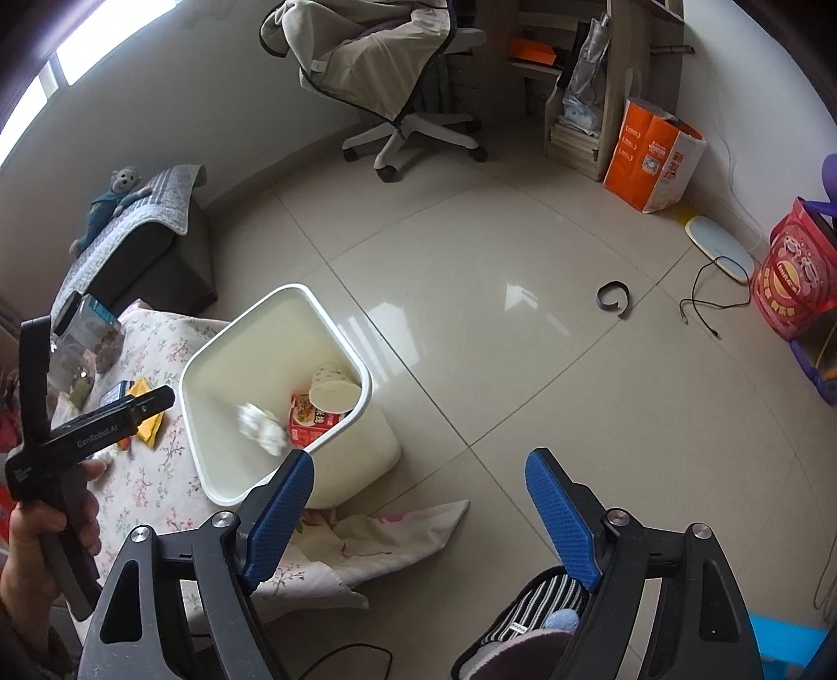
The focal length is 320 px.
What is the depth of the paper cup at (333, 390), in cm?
48.4
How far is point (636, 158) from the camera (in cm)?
62.5
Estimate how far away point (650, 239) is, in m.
0.681
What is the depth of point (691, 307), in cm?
56.6
